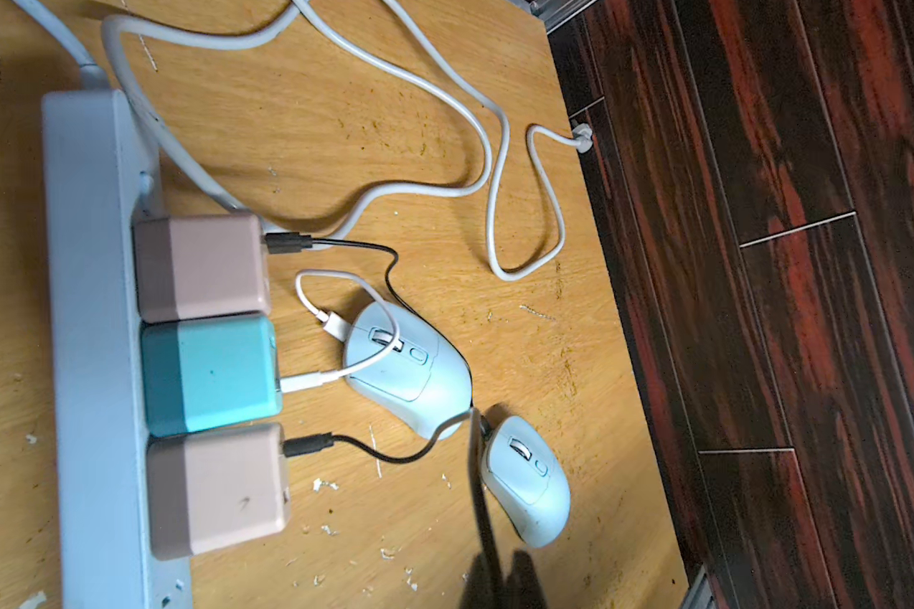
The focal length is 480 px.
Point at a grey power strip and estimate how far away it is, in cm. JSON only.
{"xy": [92, 311], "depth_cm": 17.4}
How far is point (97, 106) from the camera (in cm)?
18.8
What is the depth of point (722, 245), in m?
0.57
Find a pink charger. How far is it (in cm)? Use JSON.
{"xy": [219, 491], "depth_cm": 18.1}
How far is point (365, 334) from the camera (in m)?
0.30
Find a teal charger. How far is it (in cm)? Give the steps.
Position in the image: (208, 374)
Edge pixels: (204, 319), (215, 427)
Apparent size = √((215 - 204)² + (427 - 319)²) = 109 px
Physical size ≈ 3.9 cm
Depth = focal length × physical size / apparent size = 480 × 3.9 / 109 = 17.2 cm
